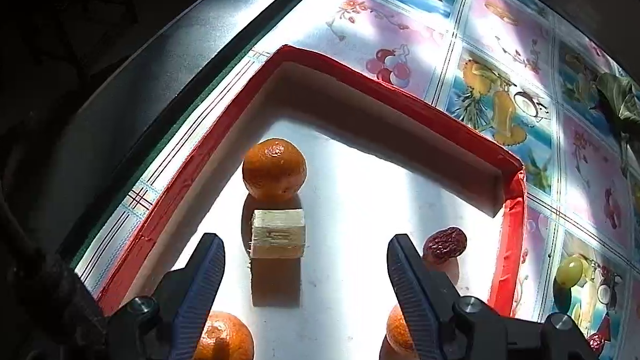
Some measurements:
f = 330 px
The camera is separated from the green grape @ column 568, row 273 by 0.182 metres.
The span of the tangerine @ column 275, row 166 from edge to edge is 0.034 metres.
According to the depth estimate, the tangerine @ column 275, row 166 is 0.172 metres from the camera.
